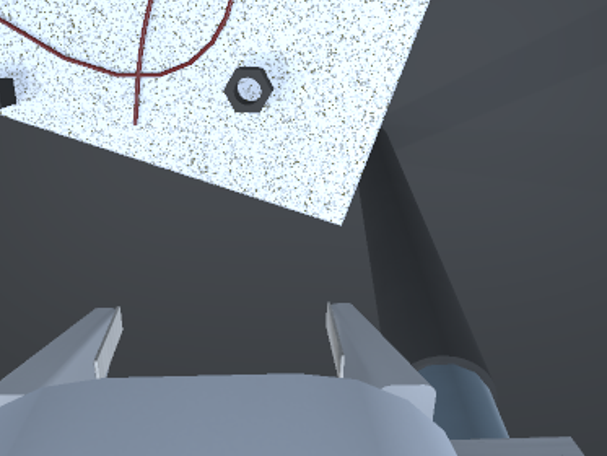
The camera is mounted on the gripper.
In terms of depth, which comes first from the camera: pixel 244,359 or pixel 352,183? Pixel 352,183.
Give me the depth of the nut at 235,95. 0.36m.
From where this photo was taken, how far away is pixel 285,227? 1.33m.
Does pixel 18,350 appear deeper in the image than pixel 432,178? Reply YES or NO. YES.
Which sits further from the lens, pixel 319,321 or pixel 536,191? Pixel 319,321.
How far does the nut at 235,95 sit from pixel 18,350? 1.56m.
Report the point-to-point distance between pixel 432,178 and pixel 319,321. 0.52m.
